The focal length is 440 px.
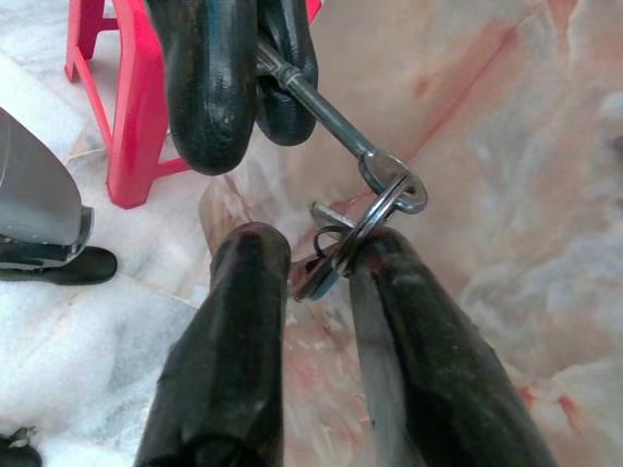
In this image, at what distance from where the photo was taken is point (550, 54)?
0.196 m

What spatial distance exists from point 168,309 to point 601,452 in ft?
2.427

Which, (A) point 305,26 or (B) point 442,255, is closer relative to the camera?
(A) point 305,26

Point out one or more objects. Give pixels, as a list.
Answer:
- key ring [376,211]

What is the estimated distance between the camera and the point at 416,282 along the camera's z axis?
2.87 inches

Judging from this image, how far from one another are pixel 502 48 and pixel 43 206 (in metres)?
0.373

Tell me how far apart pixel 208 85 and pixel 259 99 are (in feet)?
0.083

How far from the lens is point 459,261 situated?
265 mm

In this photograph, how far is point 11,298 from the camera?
729 millimetres

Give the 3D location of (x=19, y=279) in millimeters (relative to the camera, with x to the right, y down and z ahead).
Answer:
(-500, 78, 733)

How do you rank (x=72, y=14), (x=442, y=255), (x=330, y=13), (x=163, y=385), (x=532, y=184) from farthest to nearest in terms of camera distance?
(x=72, y=14) → (x=330, y=13) → (x=442, y=255) → (x=532, y=184) → (x=163, y=385)

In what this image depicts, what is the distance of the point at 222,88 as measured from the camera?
94 millimetres

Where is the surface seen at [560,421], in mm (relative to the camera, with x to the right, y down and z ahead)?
(129, 98, 232)

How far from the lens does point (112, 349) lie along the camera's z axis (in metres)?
0.768

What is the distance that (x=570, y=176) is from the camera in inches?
7.90

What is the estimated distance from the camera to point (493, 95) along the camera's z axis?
0.223 meters

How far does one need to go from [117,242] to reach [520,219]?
772 millimetres

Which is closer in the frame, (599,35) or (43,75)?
(599,35)
